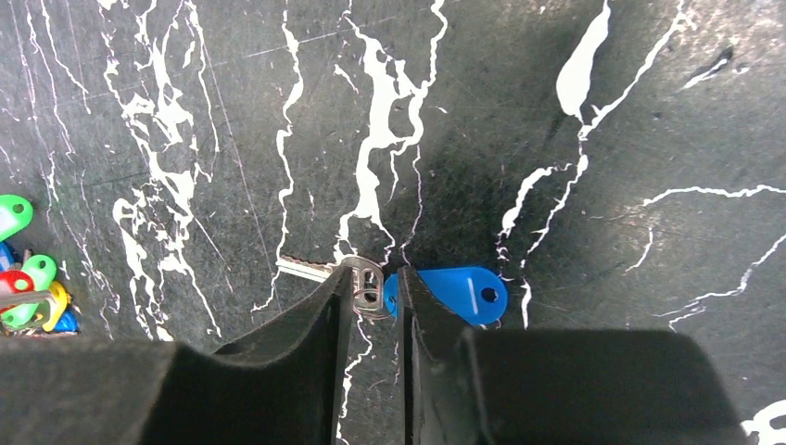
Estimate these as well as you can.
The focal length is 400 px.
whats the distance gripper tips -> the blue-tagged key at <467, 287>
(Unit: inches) The blue-tagged key at <467, 287> is 1.4 in away.
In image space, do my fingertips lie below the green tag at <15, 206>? Yes.
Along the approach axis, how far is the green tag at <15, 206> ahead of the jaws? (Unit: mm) 88 mm from the fingertips.
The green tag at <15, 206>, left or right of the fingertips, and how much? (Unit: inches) Just about 8.8 in to the left.
